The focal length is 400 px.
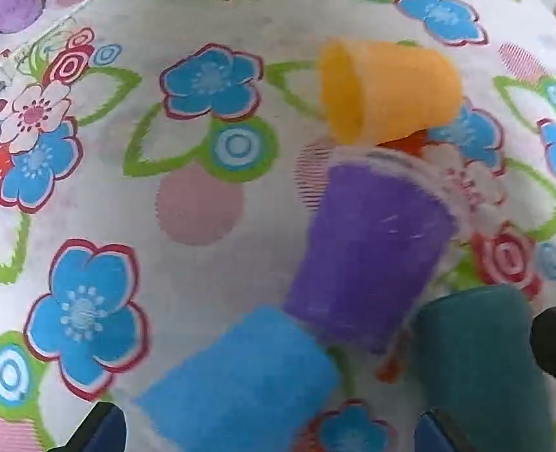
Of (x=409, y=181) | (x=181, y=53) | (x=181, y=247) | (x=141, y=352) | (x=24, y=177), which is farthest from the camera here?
(x=181, y=53)

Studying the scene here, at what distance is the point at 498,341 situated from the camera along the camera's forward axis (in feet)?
0.501

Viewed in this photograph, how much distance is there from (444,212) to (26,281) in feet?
0.803

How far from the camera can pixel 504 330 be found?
15.5 centimetres

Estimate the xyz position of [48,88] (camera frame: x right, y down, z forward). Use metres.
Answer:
(-0.191, -0.127, 0.285)

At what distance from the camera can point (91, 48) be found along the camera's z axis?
0.300 metres

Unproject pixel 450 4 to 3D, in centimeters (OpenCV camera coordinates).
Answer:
(16.6, -22.6, 32.0)

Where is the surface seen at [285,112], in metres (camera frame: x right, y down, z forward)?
(0.005, -0.077, 0.260)

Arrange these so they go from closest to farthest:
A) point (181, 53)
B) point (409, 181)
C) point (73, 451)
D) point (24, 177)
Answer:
point (73, 451) < point (409, 181) < point (24, 177) < point (181, 53)

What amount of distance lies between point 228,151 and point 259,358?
5.59 inches

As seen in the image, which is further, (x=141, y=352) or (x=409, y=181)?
(x=141, y=352)

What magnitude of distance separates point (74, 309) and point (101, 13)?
28.9 cm

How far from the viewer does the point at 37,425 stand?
18.3 cm

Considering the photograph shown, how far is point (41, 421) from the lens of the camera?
0.184 metres

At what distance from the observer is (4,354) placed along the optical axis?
19.9 centimetres

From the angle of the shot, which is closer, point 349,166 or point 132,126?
point 349,166

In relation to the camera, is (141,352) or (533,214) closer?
(141,352)

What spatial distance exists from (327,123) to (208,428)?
0.199 m

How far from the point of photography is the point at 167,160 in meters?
0.248

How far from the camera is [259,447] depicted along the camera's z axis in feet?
0.445

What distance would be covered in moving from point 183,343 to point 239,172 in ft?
0.353

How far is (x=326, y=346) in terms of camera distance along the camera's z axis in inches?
7.91

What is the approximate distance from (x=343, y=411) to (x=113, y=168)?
20.7 cm
